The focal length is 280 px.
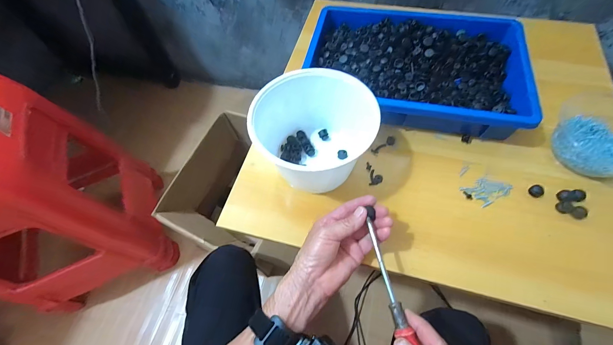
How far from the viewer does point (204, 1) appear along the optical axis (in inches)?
36.99

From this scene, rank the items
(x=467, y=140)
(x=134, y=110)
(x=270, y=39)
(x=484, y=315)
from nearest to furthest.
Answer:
(x=467, y=140) → (x=484, y=315) → (x=270, y=39) → (x=134, y=110)

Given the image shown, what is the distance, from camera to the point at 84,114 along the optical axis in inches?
45.71

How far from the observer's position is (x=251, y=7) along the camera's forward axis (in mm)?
924

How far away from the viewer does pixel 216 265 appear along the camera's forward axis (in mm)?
521

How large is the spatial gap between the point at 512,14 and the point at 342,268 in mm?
835

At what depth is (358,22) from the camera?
57.5 centimetres

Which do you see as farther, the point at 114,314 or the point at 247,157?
the point at 114,314

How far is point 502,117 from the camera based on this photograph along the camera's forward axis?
16.59 inches

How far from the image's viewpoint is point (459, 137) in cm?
46.7

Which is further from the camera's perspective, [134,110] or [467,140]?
[134,110]

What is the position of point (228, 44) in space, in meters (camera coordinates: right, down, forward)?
(-0.305, -0.502, 1.097)

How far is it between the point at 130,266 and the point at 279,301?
649 millimetres

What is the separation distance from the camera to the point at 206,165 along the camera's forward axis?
2.599 ft

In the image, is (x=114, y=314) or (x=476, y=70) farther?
(x=114, y=314)

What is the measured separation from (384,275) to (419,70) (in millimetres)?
378

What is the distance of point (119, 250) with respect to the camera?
706 mm

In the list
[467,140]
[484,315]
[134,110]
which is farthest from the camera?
[134,110]

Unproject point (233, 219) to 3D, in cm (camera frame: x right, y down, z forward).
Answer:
(-11.3, 7.2, 43.1)

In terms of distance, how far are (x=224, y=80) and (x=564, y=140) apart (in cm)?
122.2

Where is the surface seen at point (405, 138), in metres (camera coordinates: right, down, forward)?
(0.165, -0.057, 0.465)

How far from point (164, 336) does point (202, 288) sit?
0.44 metres

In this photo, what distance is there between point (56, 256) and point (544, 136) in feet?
4.67
